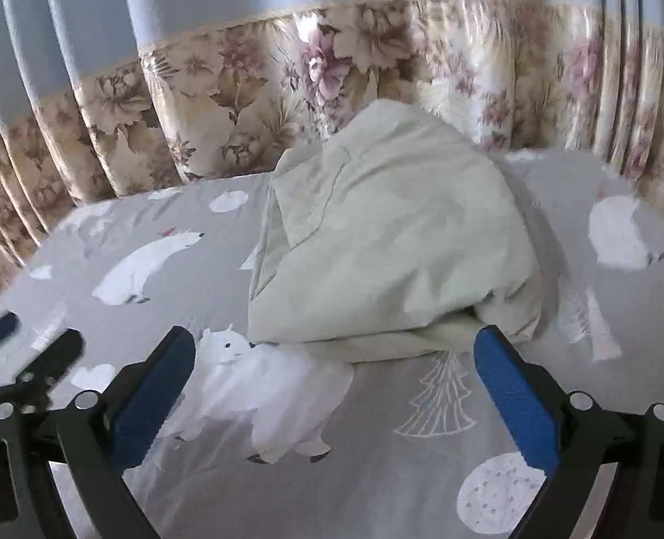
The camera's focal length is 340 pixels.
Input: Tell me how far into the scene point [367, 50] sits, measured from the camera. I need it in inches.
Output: 17.5 in
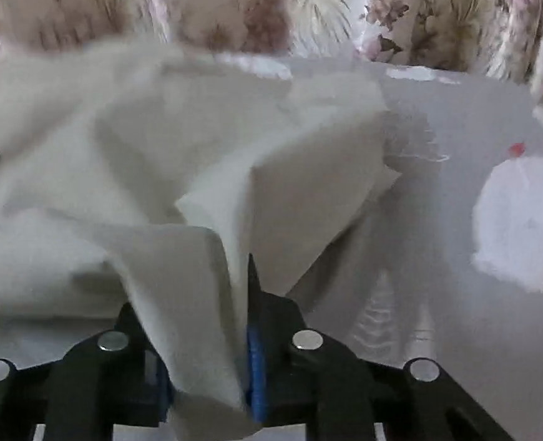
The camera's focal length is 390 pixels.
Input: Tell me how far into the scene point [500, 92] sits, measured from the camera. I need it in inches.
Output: 13.2 in
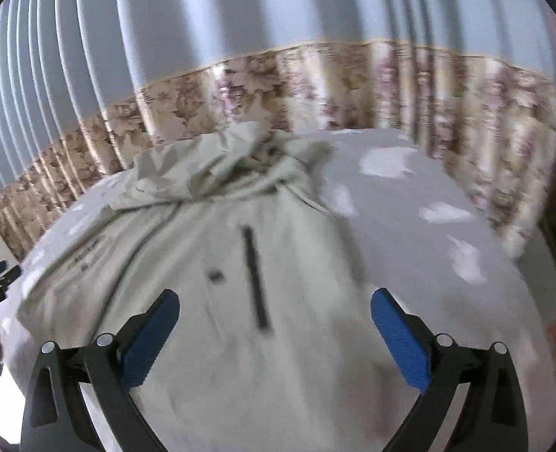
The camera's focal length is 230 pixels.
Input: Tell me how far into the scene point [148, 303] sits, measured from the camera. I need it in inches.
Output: 8.1 in
